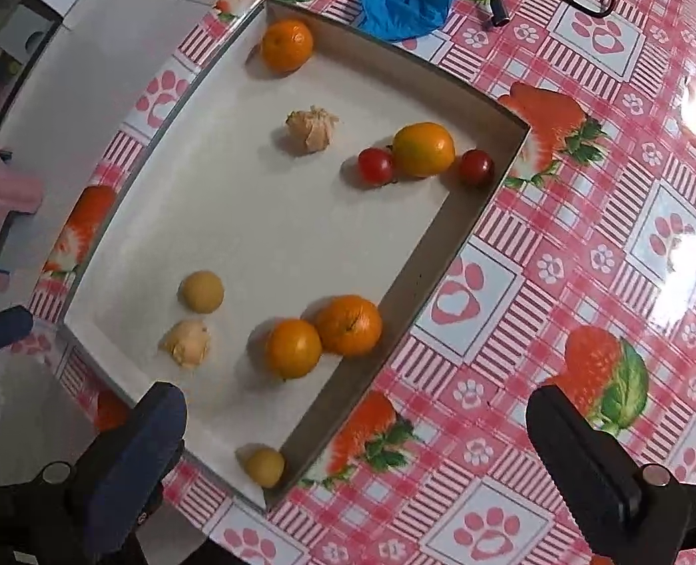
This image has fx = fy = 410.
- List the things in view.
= A shallow tray holding orange citrus fruits, small red fruits, small yellowish round fruits and papery husked fruits, on a red and white patterned tablecloth with a crumpled blue item beside it.
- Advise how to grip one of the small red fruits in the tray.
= Gently, without squeezing it.
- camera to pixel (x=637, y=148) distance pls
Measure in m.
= 0.234
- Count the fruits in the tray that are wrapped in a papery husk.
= Two.
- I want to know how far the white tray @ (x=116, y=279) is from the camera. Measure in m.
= 0.284
